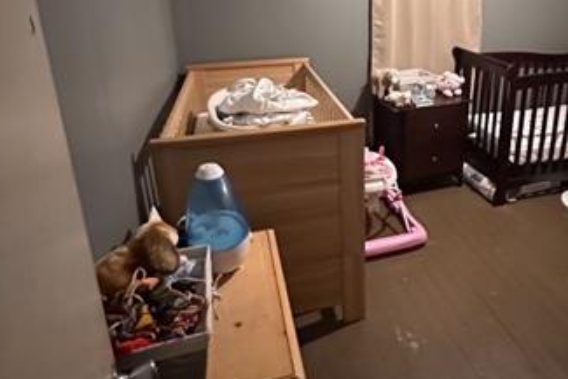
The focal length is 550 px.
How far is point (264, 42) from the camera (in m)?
2.933
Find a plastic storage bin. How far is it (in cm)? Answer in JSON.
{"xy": [177, 351], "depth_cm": 103.9}
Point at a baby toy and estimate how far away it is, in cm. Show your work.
Pixel: (387, 210)
Edges: (369, 149), (397, 252)
Span in pixels = √((397 − 369)² + (252 − 149)²) = 107 px
Physical span ≈ 50.6 cm
Depth = focal length × physical span / span in pixels = 550 × 50.6 / 107 = 260.1 cm
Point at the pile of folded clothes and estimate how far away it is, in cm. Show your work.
Pixel: (259, 105)
Edges: (207, 107), (317, 103)
Span in pixels = √((317 − 207)² + (107 − 103)²) = 110 px
Physical span ≈ 41.8 cm
Depth = focal length × physical span / span in pixels = 550 × 41.8 / 110 = 209.0 cm
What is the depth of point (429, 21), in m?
3.125
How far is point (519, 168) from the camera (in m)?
2.814
